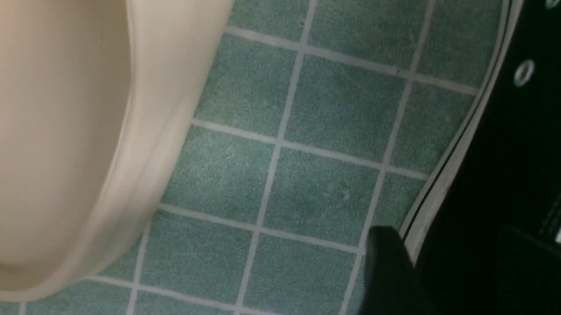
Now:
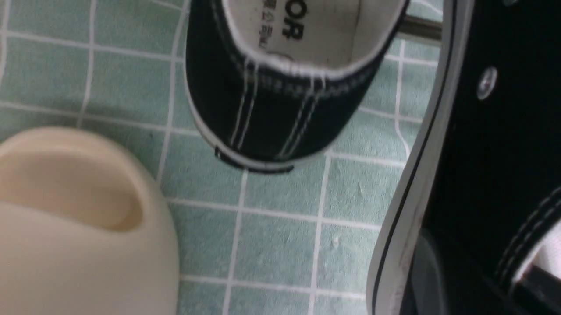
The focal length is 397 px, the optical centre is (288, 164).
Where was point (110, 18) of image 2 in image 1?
out of view
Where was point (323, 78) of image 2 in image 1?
moved
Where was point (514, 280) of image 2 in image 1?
on the gripper
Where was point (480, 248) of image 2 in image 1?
on the gripper
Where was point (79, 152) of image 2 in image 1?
out of view
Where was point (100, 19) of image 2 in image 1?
out of view
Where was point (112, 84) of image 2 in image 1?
out of view
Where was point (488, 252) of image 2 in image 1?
on the gripper
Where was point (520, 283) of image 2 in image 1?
on the gripper
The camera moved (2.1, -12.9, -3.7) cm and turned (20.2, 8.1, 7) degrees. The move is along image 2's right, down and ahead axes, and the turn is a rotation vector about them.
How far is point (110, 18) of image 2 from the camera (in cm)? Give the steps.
Match in image 1: out of view, so can't triangulate
Depth by eye ~ 23.6 cm
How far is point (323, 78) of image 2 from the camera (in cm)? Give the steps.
Match in image 1: it moved, so can't triangulate
Depth by eye ~ 9.0 cm
